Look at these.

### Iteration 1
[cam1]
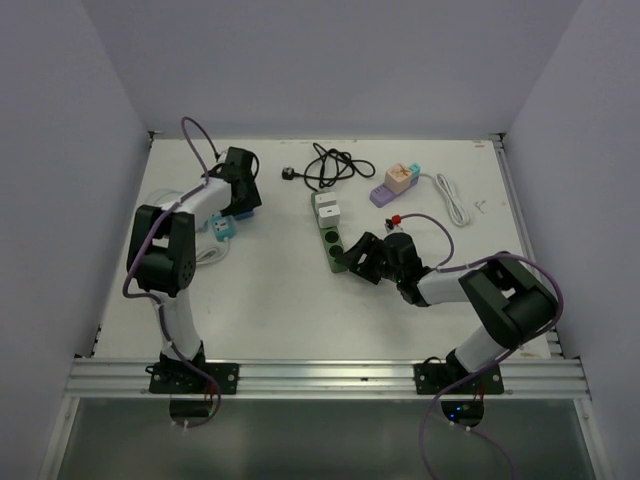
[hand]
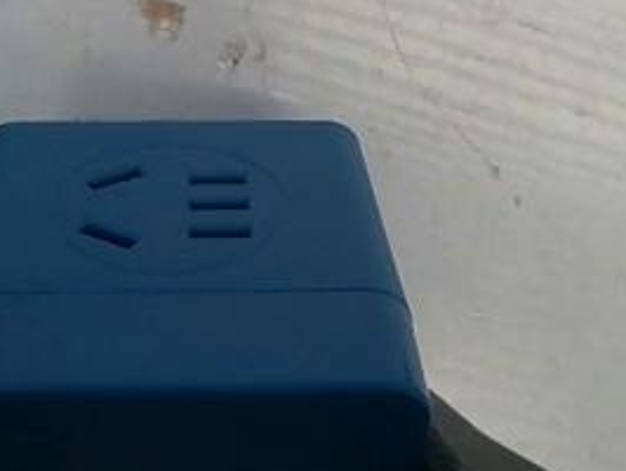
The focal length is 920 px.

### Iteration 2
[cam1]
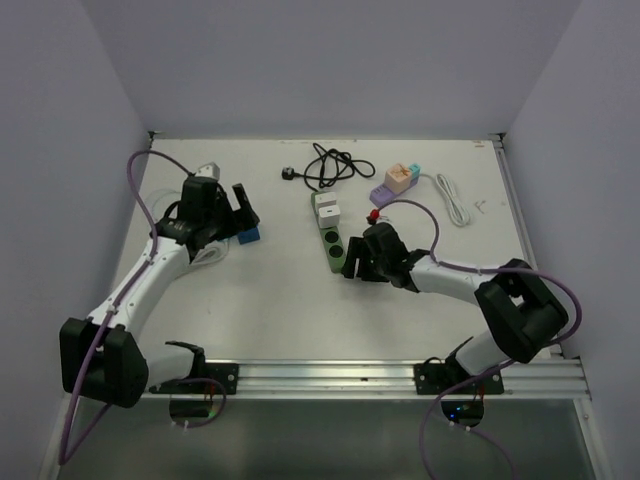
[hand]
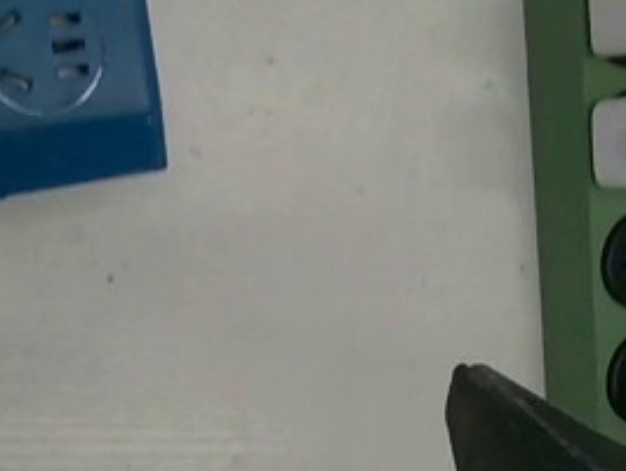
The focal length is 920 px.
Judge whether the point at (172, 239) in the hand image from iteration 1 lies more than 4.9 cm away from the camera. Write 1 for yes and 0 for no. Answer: 1
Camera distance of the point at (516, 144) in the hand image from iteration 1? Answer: ~18.1 cm
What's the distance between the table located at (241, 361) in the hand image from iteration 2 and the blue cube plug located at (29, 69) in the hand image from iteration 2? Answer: ~13.5 cm
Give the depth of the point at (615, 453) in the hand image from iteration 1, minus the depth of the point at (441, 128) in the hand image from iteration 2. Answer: -14.1 cm
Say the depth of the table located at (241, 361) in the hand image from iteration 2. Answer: ~31.3 cm
